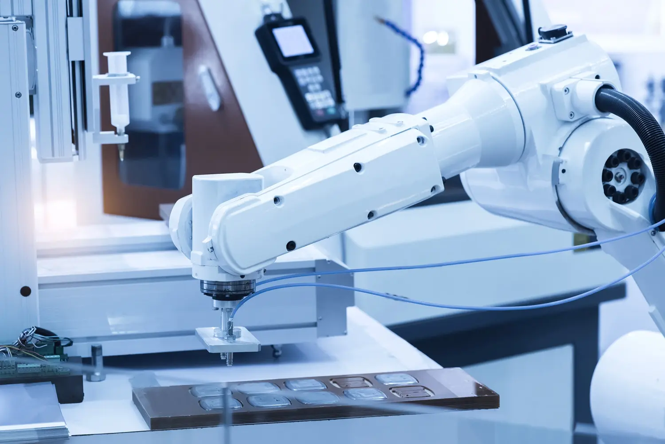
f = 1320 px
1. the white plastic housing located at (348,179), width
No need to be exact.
10 cm.
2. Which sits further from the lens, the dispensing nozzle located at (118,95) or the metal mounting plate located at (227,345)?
The dispensing nozzle.
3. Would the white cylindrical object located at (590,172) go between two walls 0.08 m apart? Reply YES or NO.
NO.
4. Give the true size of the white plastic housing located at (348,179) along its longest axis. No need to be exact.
42 cm.
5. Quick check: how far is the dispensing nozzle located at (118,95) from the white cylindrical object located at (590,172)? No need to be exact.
69 cm.
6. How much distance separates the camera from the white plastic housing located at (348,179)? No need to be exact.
152 cm.
